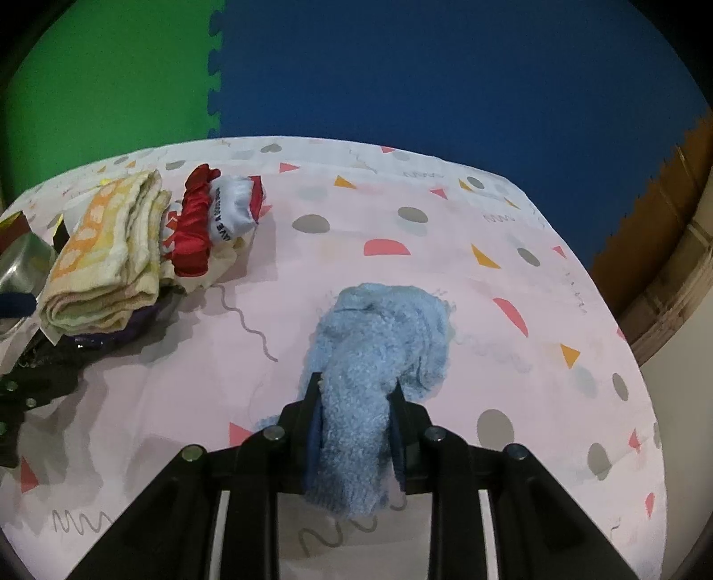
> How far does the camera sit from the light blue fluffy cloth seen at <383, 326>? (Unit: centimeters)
11.0
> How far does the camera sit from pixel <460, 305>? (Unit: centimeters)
19.0
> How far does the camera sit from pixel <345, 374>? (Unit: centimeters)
9.6
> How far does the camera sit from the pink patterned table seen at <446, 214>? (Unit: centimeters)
27.9
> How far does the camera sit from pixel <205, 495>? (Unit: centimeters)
5.4
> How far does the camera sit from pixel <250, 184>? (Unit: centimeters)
16.3
